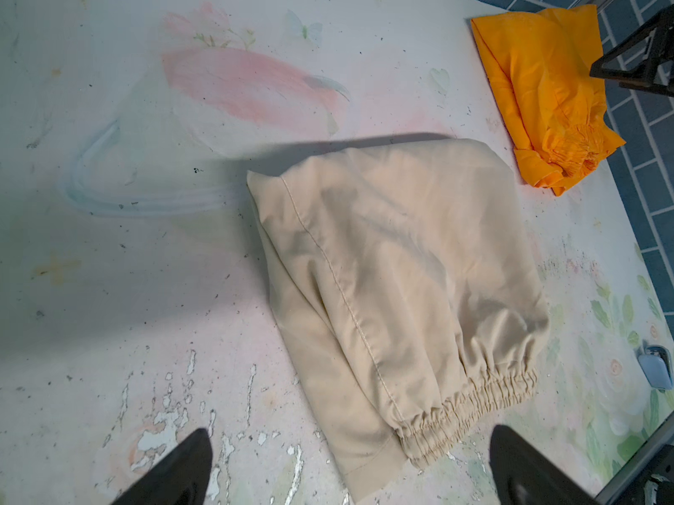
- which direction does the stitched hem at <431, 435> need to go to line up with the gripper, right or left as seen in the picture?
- Left.
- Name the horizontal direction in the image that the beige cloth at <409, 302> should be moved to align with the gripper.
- Left.
